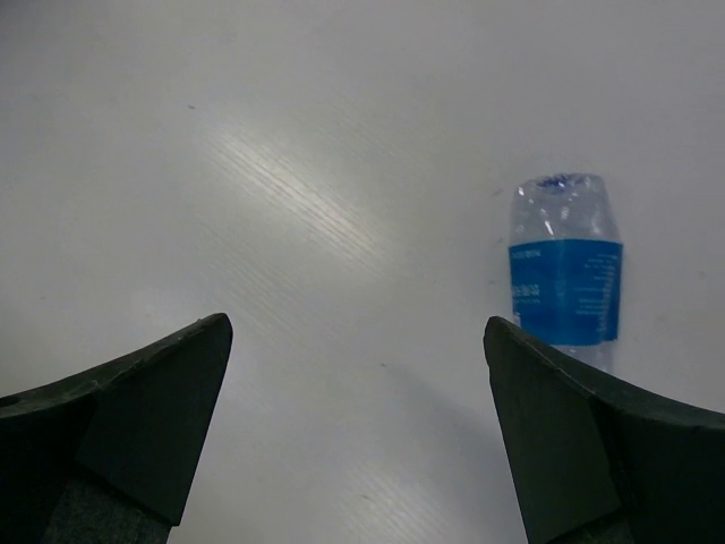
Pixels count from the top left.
1. In terms of distance to the camera, which is greater: pixel 130,482 or pixel 487,482?
pixel 487,482
2. Need the closer of pixel 565,187 and pixel 366,244 to the camera.
pixel 565,187
3. Need depth of pixel 611,304 from the camera. Give it in centimetres. A rough figure will do. Digits only.
28
